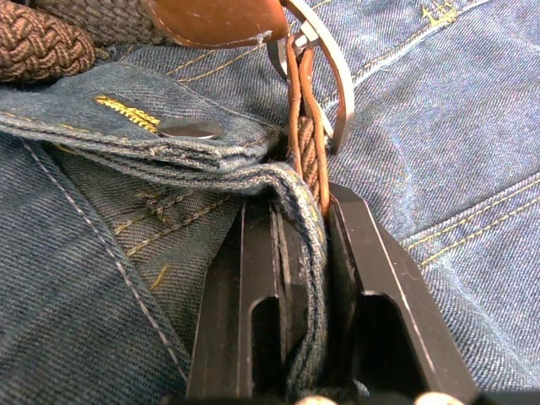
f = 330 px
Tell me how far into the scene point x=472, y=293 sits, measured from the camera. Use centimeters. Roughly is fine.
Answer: about 10 cm
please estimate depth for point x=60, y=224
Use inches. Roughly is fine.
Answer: about 3 in
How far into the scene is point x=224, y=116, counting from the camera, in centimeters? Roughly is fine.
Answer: about 9 cm
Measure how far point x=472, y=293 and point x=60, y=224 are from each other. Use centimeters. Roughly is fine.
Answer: about 12 cm
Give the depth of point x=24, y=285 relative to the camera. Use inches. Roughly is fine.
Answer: about 3 in
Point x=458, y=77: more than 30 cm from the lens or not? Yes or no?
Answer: no
